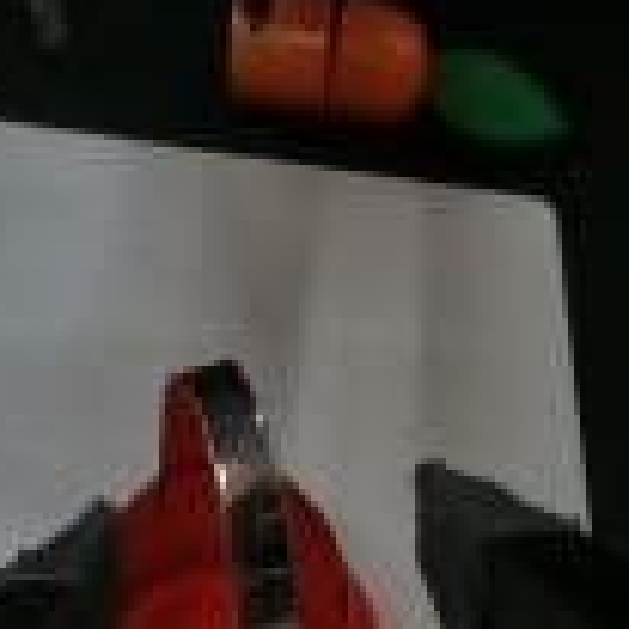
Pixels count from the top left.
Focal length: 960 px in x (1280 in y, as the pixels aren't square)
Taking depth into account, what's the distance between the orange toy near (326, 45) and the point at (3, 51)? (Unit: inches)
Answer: 5.6 inches
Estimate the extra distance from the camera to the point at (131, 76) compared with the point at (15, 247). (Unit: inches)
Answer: 2.8 inches
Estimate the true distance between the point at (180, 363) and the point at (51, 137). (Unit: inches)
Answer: 4.3 inches
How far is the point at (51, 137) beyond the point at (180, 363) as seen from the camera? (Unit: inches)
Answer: 2.6 inches
